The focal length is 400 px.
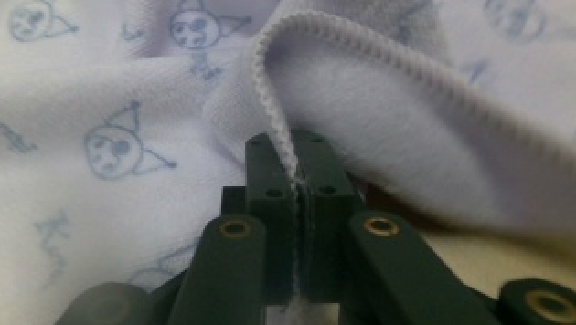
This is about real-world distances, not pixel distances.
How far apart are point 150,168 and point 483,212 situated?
0.314ft

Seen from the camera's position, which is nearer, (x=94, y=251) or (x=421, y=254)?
(x=421, y=254)

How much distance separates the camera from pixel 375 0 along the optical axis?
0.096m

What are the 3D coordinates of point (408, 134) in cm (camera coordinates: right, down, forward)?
(2.8, -0.7, 9.7)

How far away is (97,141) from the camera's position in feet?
0.431

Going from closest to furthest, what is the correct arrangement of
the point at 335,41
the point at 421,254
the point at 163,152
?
the point at 421,254 → the point at 335,41 → the point at 163,152

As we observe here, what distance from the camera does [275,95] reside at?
0.097 m

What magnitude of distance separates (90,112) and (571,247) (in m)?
0.147

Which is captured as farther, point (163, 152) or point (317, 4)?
point (163, 152)

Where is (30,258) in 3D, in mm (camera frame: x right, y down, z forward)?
(-75, 28, 110)

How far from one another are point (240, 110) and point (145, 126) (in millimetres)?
44

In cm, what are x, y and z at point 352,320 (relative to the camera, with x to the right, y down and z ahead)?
(1.2, 2.9, 7.7)

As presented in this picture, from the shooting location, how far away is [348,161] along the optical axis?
0.105 metres

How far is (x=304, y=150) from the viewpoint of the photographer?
94mm

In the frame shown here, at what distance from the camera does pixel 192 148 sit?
0.131m

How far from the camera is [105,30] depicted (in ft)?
0.521

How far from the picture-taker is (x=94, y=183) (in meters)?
0.124

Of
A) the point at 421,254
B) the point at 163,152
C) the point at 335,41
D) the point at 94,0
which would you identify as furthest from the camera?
the point at 94,0

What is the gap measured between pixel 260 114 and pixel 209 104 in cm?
3.4

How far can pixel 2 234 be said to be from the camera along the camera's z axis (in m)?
0.114

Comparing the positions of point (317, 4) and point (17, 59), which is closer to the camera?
point (317, 4)

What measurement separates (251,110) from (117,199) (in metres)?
0.053

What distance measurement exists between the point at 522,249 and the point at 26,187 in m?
0.150
